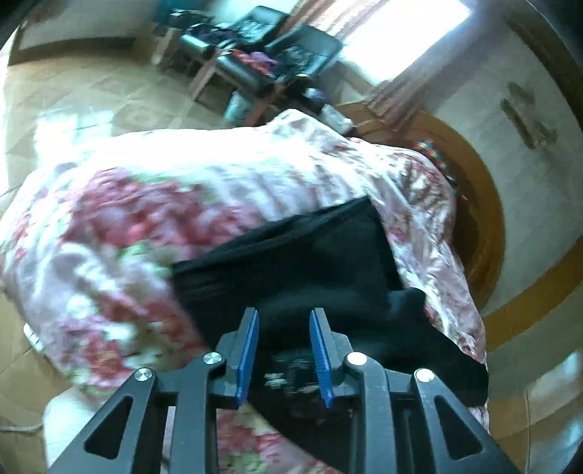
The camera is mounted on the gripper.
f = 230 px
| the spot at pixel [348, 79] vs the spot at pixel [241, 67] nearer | the spot at pixel [241, 67] |
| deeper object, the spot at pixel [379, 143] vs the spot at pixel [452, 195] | the spot at pixel [379, 143] |
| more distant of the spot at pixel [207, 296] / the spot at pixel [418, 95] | the spot at pixel [418, 95] |
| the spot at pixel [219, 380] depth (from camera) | 0.07 metres |
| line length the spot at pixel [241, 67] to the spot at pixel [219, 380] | 1.73 metres |
